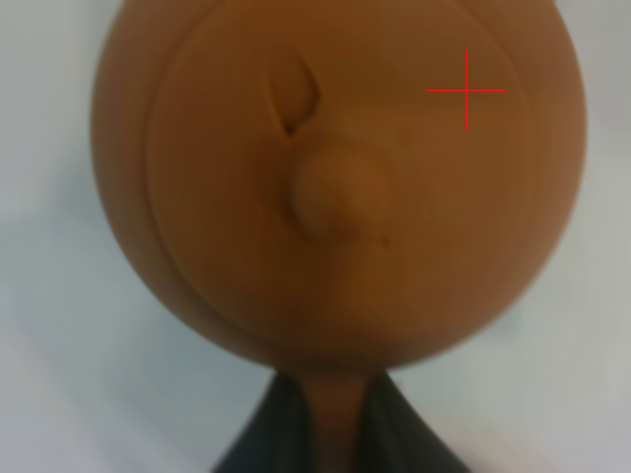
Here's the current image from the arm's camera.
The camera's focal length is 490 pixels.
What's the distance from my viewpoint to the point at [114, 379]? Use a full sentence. Looking through the camera, the point at [114, 379] is about 217 mm away.
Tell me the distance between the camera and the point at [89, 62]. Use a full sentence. The point at [89, 62] has a depth from the camera of 178 mm.
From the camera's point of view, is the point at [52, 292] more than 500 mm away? Nope
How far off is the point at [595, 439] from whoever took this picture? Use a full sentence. In this image, the depth of the point at [595, 439] is roughly 161 mm.
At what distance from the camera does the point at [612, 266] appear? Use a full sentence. In this image, the depth of the point at [612, 266] is roughly 146 mm.
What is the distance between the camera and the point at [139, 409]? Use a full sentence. The point at [139, 409] lies at roughly 217 mm from the camera.
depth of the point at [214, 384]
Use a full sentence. Looking through the camera, the point at [214, 384] is about 201 mm away.
